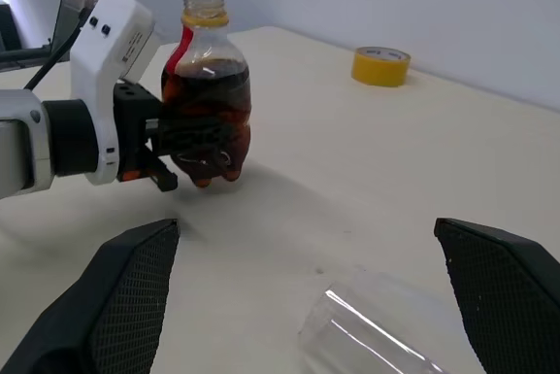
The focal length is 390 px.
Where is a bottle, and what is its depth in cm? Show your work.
Position in the image: (206, 75)
Edge pixels: (162, 88), (249, 90)
Apparent span = √((249 − 162)² + (90 − 88)²) = 87 px
Actual span ≈ 6.6 cm
Depth = focal length × actual span / apparent span = 390 × 6.6 / 87 = 29.6 cm
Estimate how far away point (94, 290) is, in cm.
6.4
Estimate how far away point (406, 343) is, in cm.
22.2
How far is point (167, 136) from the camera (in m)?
0.272
